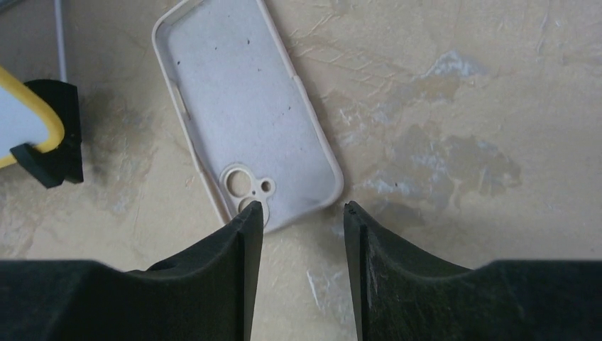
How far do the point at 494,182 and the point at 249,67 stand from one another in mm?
148

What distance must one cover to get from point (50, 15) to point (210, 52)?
15.2cm

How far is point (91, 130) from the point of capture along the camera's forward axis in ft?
0.732

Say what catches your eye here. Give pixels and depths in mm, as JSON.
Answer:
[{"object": "phone case", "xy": [245, 106], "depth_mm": 186}]

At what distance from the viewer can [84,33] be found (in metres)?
0.226

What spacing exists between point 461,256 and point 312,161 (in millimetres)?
91

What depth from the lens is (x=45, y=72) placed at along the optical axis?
0.237 metres

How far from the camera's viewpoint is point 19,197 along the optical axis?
0.804ft

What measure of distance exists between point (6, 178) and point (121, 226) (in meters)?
0.125

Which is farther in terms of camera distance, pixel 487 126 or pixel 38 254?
pixel 38 254

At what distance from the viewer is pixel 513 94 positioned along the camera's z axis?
0.147 m

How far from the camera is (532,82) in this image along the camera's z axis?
5.68 inches

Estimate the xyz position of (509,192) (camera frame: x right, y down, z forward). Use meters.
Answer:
(0.097, 0.008, 0.147)

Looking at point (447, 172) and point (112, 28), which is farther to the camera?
point (112, 28)

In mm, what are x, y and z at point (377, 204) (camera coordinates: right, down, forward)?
(38, 16, 165)

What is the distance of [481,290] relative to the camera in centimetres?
3.8

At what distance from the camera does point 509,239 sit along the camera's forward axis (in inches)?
5.77

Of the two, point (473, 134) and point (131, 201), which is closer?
point (473, 134)
